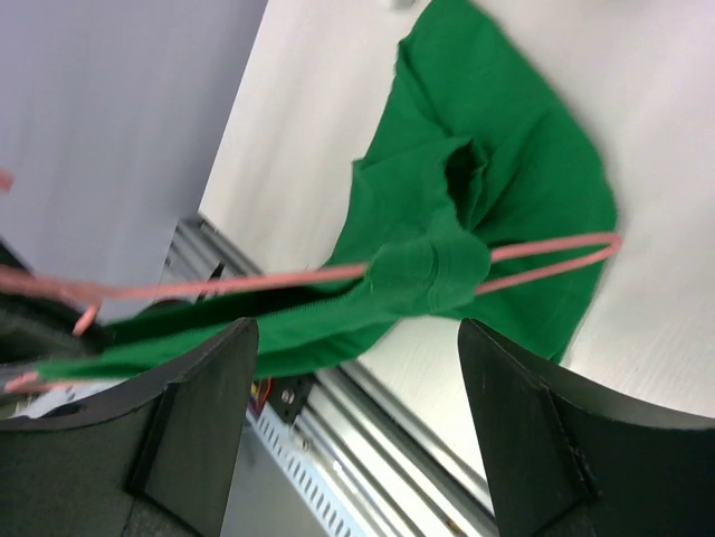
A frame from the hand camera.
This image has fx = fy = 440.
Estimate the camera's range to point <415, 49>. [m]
0.394
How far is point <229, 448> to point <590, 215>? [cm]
26.3
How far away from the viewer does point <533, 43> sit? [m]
0.334
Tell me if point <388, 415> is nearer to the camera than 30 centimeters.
No
